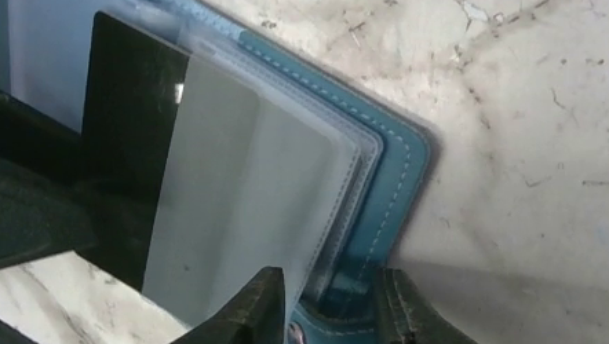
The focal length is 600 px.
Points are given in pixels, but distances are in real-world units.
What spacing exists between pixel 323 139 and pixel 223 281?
0.060m

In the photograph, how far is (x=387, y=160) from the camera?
0.456 feet

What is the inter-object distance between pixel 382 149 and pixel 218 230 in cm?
5.8

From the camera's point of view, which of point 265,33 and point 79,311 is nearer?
point 265,33

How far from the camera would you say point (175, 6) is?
0.162 m

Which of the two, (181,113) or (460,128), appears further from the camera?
(181,113)

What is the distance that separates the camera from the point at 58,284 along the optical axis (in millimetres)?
265

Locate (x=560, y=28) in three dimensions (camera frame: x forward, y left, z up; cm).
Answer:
(11.2, -4.9, 2.8)

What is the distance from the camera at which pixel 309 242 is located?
15.5cm

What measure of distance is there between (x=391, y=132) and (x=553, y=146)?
36mm

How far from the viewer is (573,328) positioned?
5.07 inches

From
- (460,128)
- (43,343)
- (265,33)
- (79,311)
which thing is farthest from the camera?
(43,343)

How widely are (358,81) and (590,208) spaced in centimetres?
5.9

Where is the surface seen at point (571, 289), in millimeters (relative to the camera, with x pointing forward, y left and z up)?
(126, -59, -26)

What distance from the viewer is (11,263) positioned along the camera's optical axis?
0.168 meters

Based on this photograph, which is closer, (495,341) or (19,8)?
(495,341)

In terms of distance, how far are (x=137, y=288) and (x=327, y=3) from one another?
11.7cm

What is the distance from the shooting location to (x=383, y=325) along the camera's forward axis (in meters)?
0.126

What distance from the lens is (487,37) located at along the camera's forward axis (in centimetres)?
12.1

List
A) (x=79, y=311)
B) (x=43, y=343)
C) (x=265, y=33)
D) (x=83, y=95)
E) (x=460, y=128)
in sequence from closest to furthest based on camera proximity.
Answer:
(x=460, y=128) < (x=265, y=33) < (x=83, y=95) < (x=79, y=311) < (x=43, y=343)

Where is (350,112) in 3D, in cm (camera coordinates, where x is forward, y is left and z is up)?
(14.1, -1.1, 1.4)

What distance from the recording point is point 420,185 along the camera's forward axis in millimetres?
141

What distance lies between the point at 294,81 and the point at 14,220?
0.266ft
